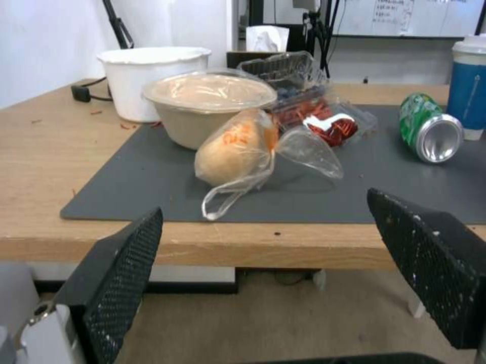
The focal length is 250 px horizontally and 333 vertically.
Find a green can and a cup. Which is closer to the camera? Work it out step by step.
Green can: pixel (431, 132), depth ≈ 34.6 cm
Cup: pixel (466, 105), depth ≈ 41.7 cm
Compare the depths: 34.6 < 41.7
Closer: green can
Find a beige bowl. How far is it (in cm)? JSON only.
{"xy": [196, 110], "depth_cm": 31.8}
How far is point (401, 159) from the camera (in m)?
0.370
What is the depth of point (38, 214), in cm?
27.0
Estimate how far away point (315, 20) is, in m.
1.753
